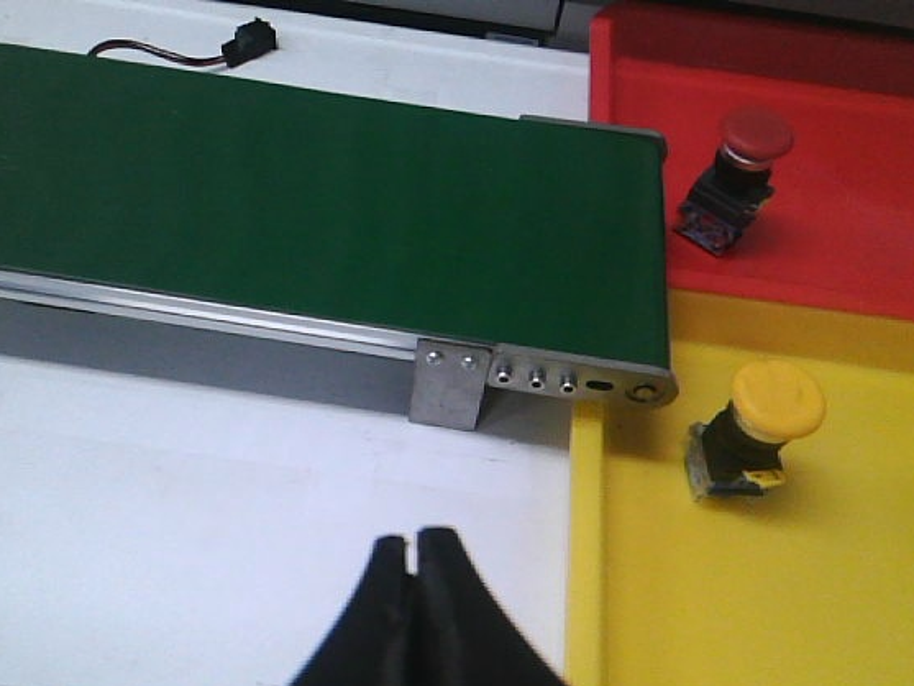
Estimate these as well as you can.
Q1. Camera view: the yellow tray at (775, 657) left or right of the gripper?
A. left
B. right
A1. B

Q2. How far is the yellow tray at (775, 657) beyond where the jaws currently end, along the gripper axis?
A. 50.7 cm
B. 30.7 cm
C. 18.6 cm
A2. C

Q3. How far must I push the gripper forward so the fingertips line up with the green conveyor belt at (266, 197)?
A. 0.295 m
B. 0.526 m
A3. A

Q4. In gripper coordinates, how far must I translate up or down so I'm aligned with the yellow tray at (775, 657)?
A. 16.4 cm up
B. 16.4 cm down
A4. B

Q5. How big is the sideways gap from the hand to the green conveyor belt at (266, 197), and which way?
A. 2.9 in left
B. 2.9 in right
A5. A

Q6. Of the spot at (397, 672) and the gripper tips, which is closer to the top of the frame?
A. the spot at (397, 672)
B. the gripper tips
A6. B

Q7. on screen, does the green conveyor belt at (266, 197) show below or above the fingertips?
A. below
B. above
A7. B

